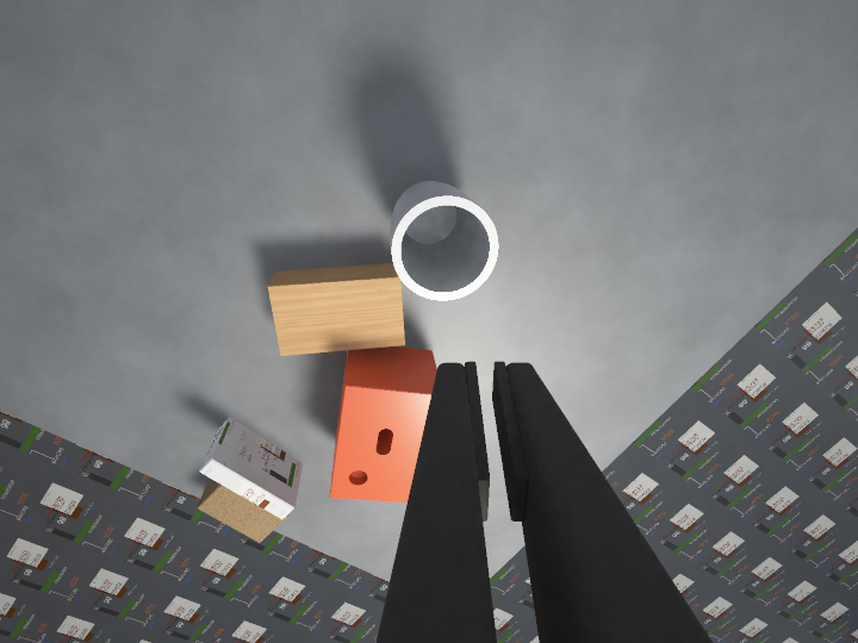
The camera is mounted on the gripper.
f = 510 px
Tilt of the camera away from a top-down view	25 deg
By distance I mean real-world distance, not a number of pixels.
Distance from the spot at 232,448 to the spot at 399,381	5.1 inches
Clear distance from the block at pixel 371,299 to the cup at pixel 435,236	0.4 inches
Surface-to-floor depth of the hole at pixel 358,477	0.3 inches
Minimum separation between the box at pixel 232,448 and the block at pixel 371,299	3.1 inches
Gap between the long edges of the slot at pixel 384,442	0.4 inches
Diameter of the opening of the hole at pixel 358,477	0.5 inches
